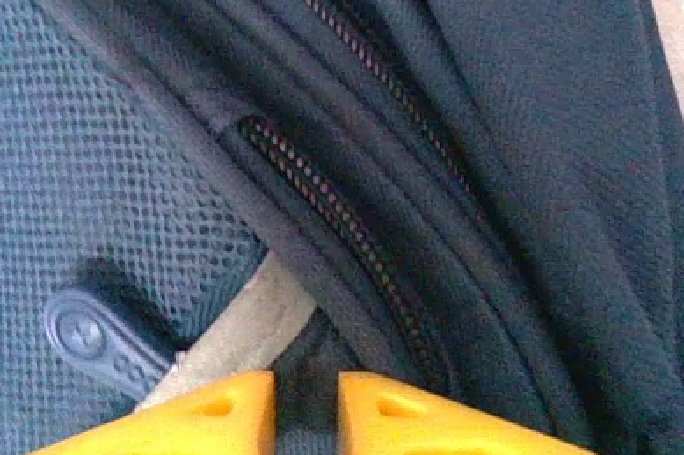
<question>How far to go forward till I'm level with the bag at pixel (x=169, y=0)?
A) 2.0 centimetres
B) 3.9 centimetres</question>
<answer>B</answer>
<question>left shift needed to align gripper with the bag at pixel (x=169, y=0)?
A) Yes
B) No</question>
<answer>A</answer>
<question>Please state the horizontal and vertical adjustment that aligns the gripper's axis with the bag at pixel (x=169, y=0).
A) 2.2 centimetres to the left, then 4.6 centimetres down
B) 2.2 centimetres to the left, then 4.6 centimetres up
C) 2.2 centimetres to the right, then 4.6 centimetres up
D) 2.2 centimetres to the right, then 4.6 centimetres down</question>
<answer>B</answer>
